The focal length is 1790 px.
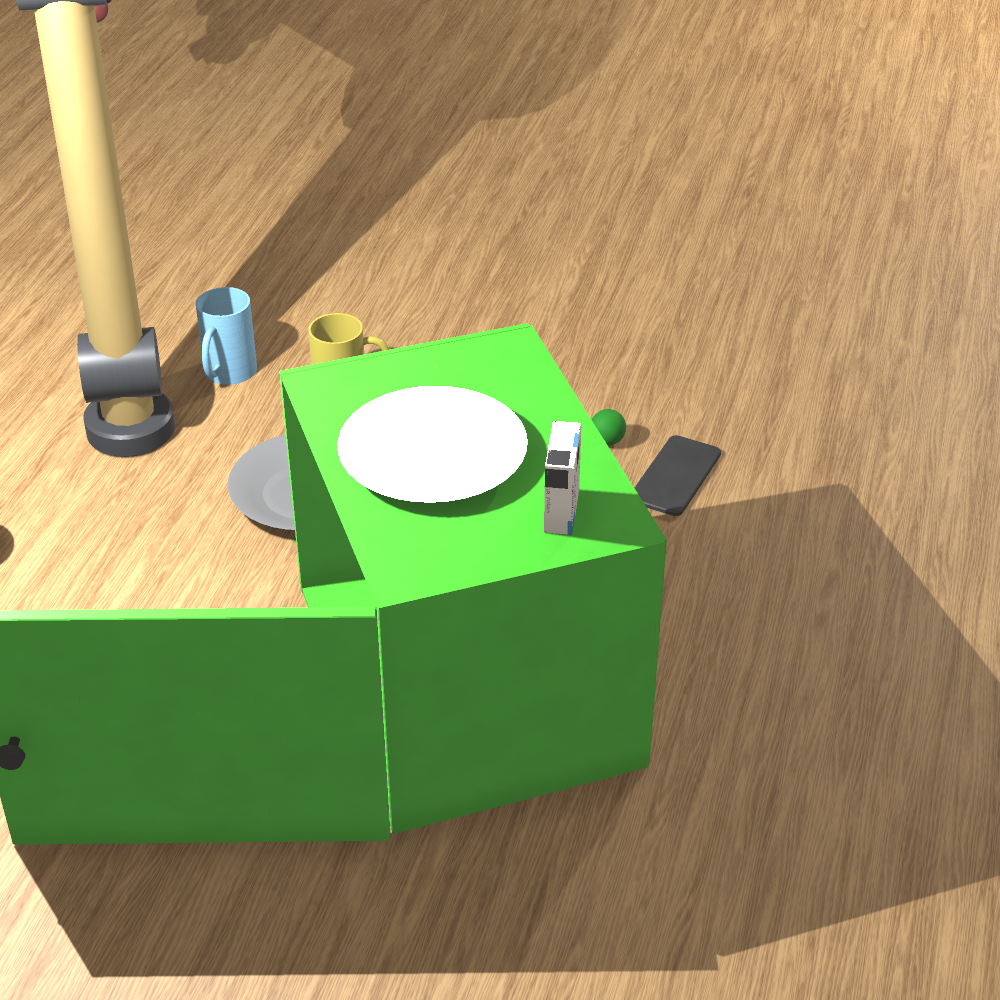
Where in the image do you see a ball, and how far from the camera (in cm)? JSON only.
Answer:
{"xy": [610, 425], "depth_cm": 231.2}

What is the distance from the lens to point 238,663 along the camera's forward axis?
166.9 cm

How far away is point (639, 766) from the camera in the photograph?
75.11 inches

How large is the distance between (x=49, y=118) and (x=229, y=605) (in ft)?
4.24

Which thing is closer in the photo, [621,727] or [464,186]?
[621,727]

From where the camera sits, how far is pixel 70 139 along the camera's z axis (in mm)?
2093

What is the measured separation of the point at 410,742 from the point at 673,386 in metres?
0.85

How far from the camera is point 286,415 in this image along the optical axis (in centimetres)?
195.9

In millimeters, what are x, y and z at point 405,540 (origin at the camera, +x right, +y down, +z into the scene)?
(-90, 39, 1714)

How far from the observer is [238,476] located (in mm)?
2265

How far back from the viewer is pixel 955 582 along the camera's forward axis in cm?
213.9

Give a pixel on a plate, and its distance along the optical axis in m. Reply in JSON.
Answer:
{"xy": [432, 444], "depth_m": 1.823}

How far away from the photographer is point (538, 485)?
1.78 meters

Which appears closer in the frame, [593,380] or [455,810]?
[455,810]

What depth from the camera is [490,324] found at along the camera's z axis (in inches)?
100.86

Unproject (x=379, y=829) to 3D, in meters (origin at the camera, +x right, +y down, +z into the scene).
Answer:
(-0.123, 0.335, 1.822)

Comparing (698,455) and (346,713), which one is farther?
(698,455)

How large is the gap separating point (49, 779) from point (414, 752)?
0.36 metres

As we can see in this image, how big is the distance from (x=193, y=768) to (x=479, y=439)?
0.43m
